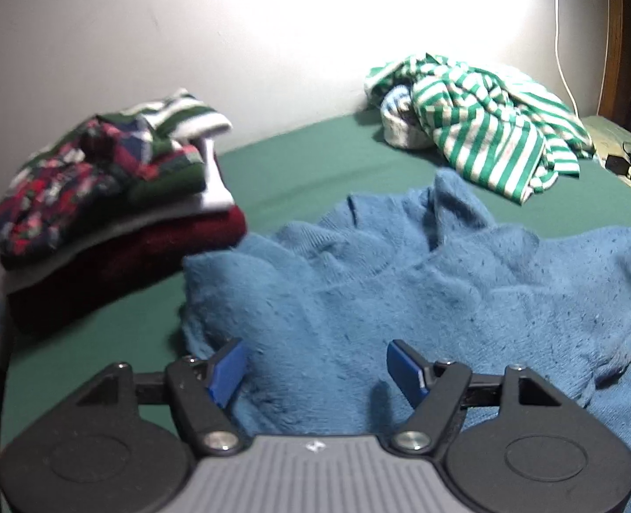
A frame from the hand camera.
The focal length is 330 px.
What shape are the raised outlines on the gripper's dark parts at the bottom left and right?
They are rounded ovals, like circles seen at an angle.
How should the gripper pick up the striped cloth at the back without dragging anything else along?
Pinch a loose fold near its top and lift slowly straight up, checking that nothing beside it is caught.
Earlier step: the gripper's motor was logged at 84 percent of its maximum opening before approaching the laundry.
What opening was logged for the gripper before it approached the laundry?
84 percent of maximum
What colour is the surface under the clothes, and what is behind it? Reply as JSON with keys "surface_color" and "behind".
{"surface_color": "green", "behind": "a pale wall"}
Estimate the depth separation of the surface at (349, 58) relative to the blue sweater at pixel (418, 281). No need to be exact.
about 23 centimeters
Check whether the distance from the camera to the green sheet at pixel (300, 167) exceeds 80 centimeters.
no
